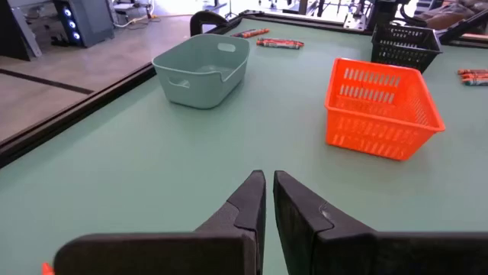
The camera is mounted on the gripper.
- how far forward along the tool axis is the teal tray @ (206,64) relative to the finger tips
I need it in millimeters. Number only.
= 384
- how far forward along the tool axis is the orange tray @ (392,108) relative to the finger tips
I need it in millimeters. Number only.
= 269
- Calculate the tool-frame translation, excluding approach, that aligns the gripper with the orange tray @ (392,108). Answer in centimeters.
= right by 21.0, then down by 2.6
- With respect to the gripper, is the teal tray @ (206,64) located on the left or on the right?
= left
